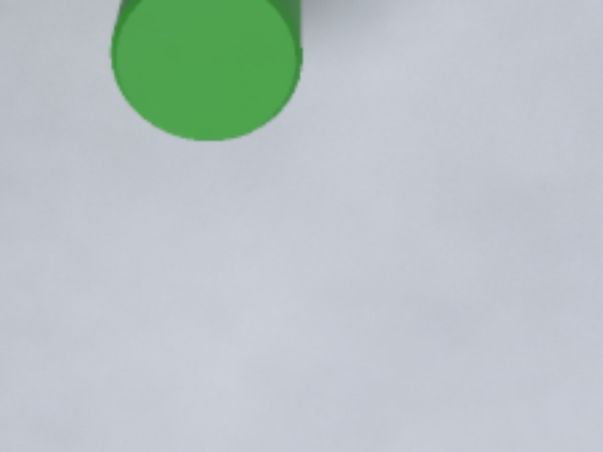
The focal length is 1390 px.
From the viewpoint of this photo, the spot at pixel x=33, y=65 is 10 in away.
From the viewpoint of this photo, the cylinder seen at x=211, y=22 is 8 in away.
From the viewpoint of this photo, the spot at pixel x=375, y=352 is 12 in away.
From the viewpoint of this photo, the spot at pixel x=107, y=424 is 12 in away.
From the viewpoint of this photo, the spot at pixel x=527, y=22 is 10 in away.
